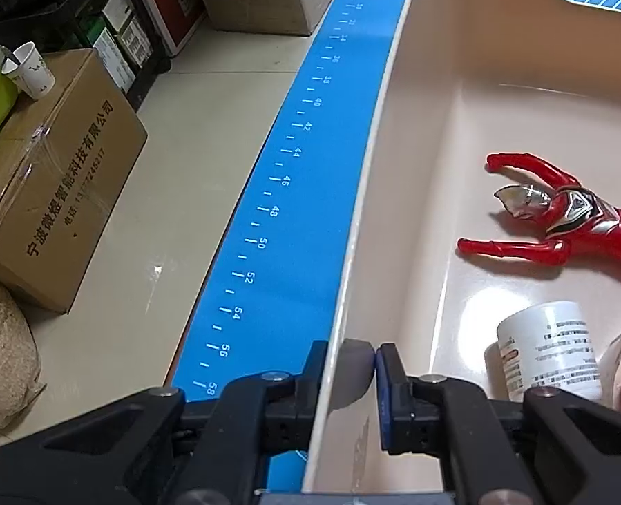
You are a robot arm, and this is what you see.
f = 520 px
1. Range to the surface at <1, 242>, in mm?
650
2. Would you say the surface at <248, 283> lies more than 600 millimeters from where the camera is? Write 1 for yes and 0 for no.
0
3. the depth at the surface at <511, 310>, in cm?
22.2
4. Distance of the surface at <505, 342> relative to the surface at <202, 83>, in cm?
93.8
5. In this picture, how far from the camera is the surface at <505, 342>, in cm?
19.9
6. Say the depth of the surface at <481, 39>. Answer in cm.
25.9
